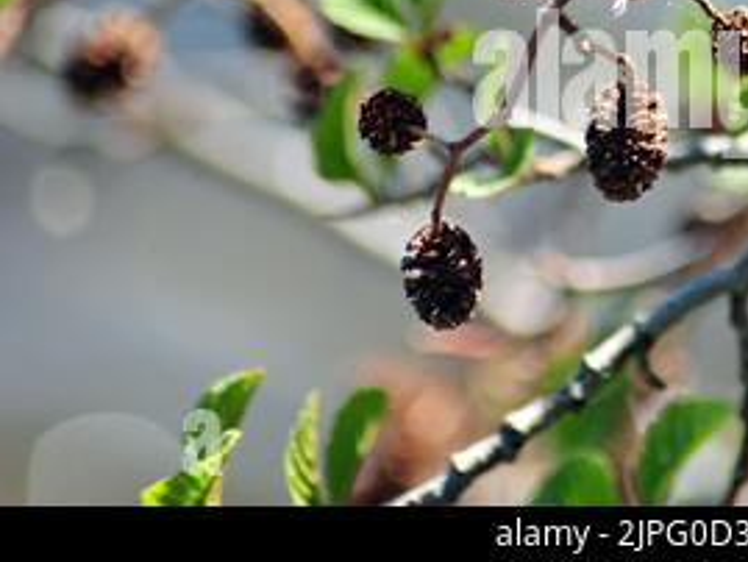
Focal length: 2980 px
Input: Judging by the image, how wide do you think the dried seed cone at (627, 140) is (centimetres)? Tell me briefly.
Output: Around 1.1 cm across.
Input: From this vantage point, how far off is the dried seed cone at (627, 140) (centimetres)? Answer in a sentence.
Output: It's about 39.0 cm away.
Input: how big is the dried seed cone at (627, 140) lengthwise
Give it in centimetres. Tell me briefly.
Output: Around 1.5 cm, longest side.
